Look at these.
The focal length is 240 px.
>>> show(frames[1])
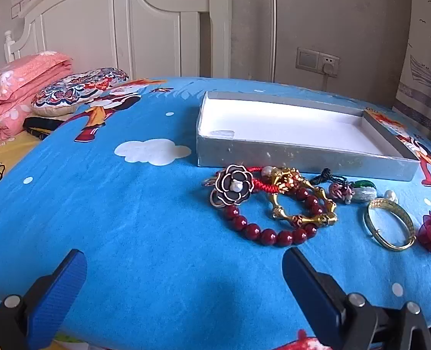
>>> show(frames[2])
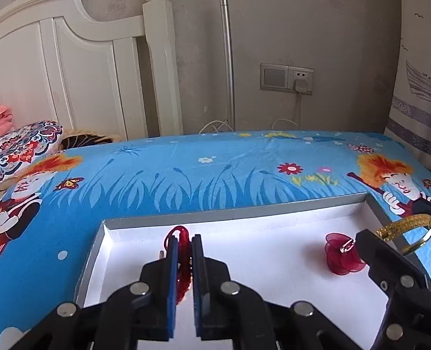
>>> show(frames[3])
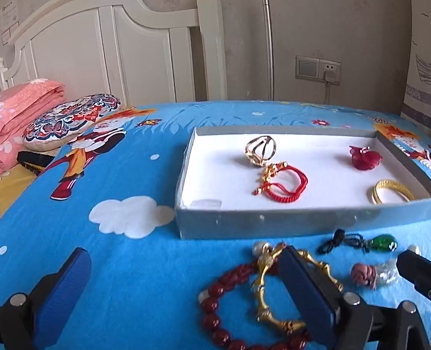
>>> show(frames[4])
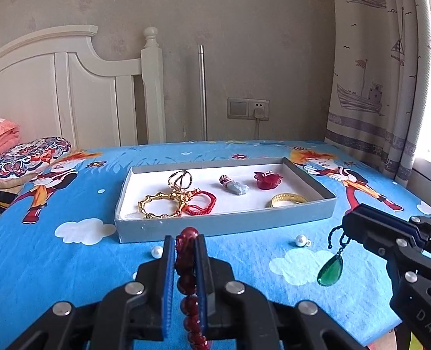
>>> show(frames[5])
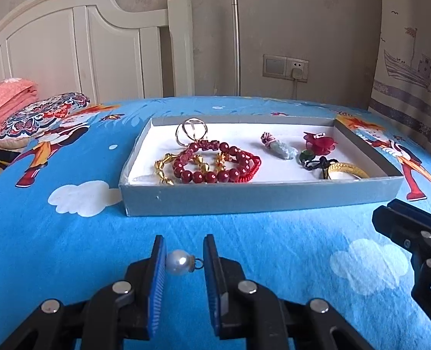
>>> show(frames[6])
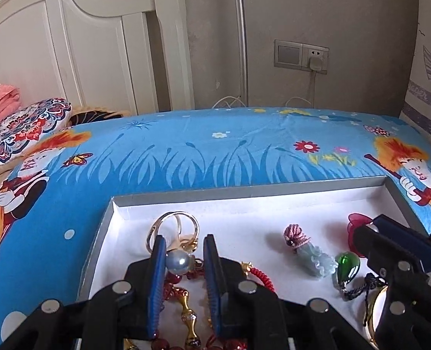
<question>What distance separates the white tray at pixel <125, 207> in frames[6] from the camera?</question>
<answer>~201 mm</answer>
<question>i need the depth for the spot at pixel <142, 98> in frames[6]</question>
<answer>~745 mm</answer>
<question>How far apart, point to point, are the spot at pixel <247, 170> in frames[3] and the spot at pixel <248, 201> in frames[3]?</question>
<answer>~54 mm</answer>
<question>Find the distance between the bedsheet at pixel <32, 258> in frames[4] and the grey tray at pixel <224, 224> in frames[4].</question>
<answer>~236 mm</answer>
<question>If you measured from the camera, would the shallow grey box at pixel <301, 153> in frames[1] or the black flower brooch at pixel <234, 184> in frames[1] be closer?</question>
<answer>the black flower brooch</answer>
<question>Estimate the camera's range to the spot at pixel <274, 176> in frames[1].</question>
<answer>~198 mm</answer>
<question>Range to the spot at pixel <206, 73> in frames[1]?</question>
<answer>~898 mm</answer>
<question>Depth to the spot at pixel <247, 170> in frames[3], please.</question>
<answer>~266 mm</answer>
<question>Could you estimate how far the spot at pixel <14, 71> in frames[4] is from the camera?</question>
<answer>~810 mm</answer>
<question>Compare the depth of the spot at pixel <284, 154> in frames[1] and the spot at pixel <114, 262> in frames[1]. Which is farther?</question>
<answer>the spot at pixel <284, 154> in frames[1]</answer>
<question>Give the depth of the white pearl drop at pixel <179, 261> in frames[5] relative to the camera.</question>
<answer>~110 mm</answer>
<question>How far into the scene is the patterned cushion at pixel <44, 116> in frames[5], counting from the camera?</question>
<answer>~550 mm</answer>
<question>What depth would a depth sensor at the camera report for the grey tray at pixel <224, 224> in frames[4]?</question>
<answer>~268 mm</answer>
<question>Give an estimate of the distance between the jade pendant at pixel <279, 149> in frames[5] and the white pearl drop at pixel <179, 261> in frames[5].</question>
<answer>~207 mm</answer>
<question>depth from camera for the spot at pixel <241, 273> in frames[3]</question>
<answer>~148 mm</answer>
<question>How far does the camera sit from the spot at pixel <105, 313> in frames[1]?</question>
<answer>~108 mm</answer>
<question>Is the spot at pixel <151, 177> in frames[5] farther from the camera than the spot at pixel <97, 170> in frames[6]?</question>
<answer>no</answer>
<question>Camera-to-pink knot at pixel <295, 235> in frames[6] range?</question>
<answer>~177 mm</answer>
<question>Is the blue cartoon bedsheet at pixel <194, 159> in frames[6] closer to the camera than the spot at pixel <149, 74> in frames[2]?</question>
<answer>yes</answer>
